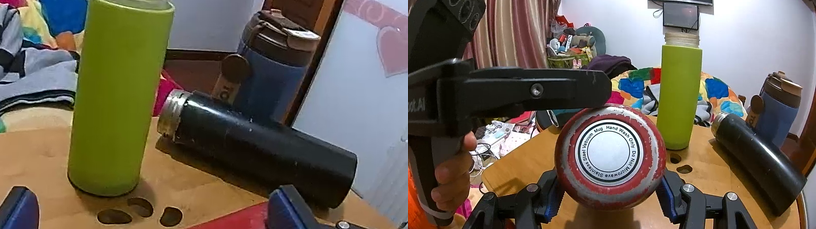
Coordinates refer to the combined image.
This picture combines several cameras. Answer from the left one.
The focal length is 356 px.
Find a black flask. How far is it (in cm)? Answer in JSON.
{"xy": [256, 149], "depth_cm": 33.5}
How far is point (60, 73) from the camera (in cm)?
60.4
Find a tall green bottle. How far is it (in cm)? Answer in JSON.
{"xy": [120, 88], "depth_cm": 25.0}
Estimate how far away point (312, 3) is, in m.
2.219
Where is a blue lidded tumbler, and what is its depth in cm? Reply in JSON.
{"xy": [273, 66], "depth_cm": 35.2}
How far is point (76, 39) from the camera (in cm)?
90.0
